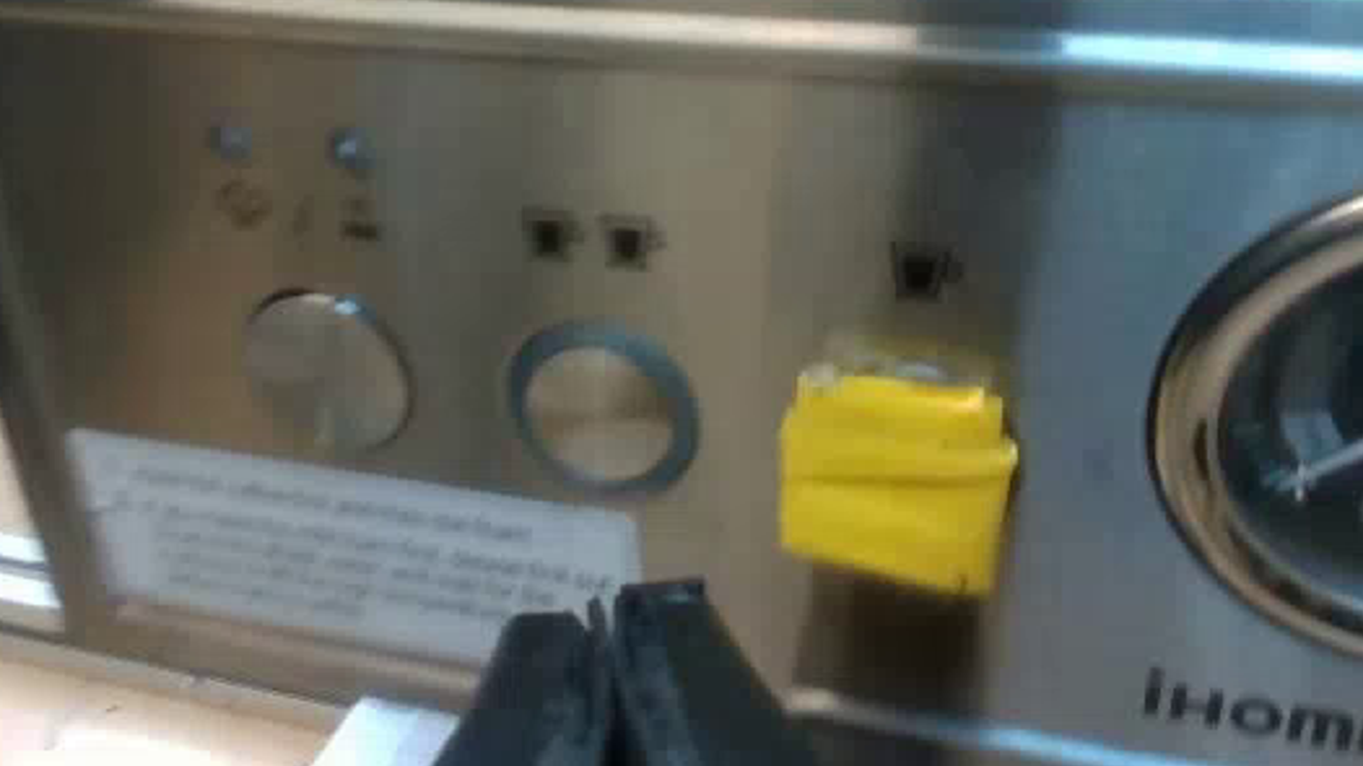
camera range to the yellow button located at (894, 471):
147 millimetres
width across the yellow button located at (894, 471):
21 millimetres
